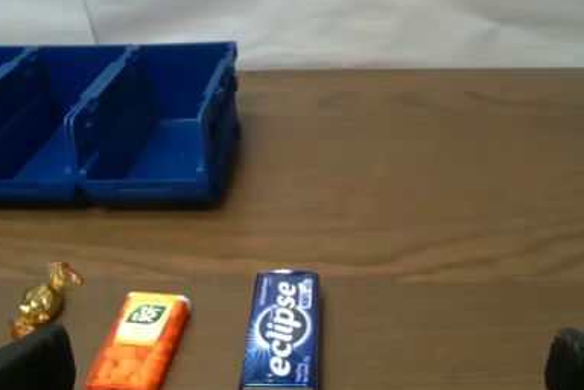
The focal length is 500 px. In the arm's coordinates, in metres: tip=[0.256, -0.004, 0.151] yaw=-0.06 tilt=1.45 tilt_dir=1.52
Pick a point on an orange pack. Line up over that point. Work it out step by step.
Orange pack: at (130, 367)
Spot straight below the gripper: below the picture
Offset right in the picture ≈ -0.106 m
Offset up in the picture ≈ 0.091 m
Picture right, in the arm's axes = (cos(yaw), sin(yaw)) = (cos(-0.06), sin(-0.06)) = (0.998, -0.060)
Picture up, in the arm's axes = (-sin(yaw), cos(yaw)) = (0.060, 0.998)
Move = offset right · picture right + offset up · picture up = -0.106 · (0.998, -0.060) + 0.091 · (0.060, 0.998) = (-0.100, 0.097) m
Goal = tip + move = (0.256, -0.004) + (-0.100, 0.097) = (0.156, 0.093) m
Length of the move = √((-0.100)² + 0.097²) = 0.139 m
Already lined up (within 0.02 m)? 0.139 ≥ 0.02, so no
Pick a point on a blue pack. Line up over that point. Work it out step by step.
Blue pack: at (279, 377)
Spot straight below the gripper: below the picture
Offset right in the picture ≈ -0.025 m
Offset up in the picture ≈ 0.082 m
Picture right, in the arm's axes = (cos(yaw), sin(yaw)) = (cos(-0.06), sin(-0.06)) = (0.998, -0.060)
Picture up, in the arm's axes = (-sin(yaw), cos(yaw)) = (0.060, 0.998)
Move = offset right · picture right + offset up · picture up = -0.025 · (0.998, -0.060) + 0.082 · (0.060, 0.998) = (-0.020, 0.083) m
Goal = tip + move = (0.256, -0.004) + (-0.020, 0.083) = (0.236, 0.079) m
Length of the move = √((-0.020)² + 0.083²) = 0.085 m
Already lined up (within 0.02 m)? 0.085 ≥ 0.02, so no
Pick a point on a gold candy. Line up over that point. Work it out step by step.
Gold candy: at (41, 300)
Spot straight below the gripper: below the picture
Offset right in the picture ≈ -0.179 m
Offset up in the picture ≈ 0.140 m
Picture right, in the arm's axes = (cos(yaw), sin(yaw)) = (cos(-0.06), sin(-0.06)) = (0.998, -0.060)
Picture up, in the arm's axes = (-sin(yaw), cos(yaw)) = (0.060, 0.998)
Move = offset right · picture right + offset up · picture up = -0.179 · (0.998, -0.060) + 0.140 · (0.060, 0.998) = (-0.170, 0.150) m
Goal = tip + move = (0.256, -0.004) + (-0.170, 0.150) = (0.086, 0.146) m
Length of the move = √((-0.170)² + 0.150²) = 0.227 m
Already lined up (within 0.02 m)? 0.227 ≥ 0.02, so no
